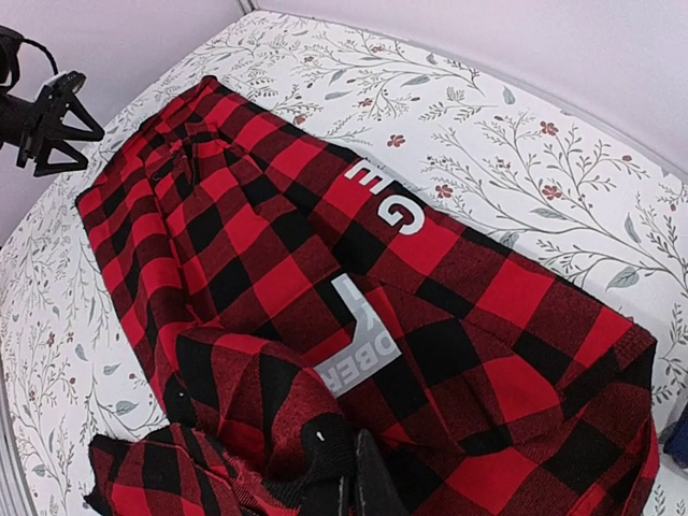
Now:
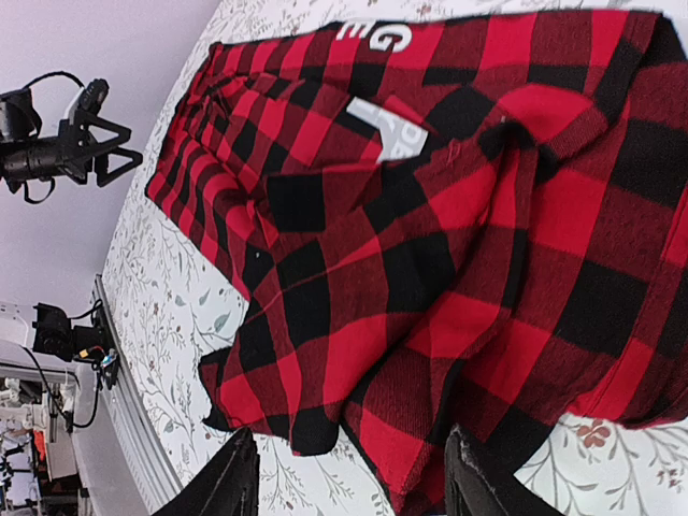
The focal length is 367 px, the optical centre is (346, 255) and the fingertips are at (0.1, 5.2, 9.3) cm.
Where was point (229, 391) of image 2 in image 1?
[122, 494]
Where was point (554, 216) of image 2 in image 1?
[485, 479]
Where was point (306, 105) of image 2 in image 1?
[289, 246]
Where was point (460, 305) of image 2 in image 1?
out of view
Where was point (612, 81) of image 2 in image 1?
[584, 385]
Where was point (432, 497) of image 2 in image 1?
out of view
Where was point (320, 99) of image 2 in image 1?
[308, 253]
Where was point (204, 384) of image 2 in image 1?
[94, 466]
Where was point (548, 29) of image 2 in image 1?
[556, 304]
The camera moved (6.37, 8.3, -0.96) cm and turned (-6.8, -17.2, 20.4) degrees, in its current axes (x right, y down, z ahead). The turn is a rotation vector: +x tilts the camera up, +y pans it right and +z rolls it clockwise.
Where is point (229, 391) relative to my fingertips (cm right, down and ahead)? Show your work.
Same point in image 1: (122, 494)
Lens distortion: too large to triangulate
Estimated depth ≈ 26.8 cm
Right of the camera ≈ -9.3 cm
Down from the camera ≈ 10.8 cm
From the fingertips = (right, down, depth) − fingertips = (-9.3, 10.8, 26.8) − (0.1, 5.2, 9.3) = (-9.4, 5.6, 17.5) cm
If I closed now, would that point be between the fingertips? no
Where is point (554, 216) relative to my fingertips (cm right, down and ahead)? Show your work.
Same point in image 1: (485, 479)
Lens distortion: too large to triangulate
Estimated depth ≈ 15.5 cm
Right of the camera ≈ 9.9 cm
Down from the camera ≈ -1.9 cm
From the fingertips = (right, down, depth) − fingertips = (9.9, -1.9, 15.5) − (0.1, 5.2, 9.3) = (9.8, -7.1, 6.2) cm
If I closed now, would that point be between the fingertips? no
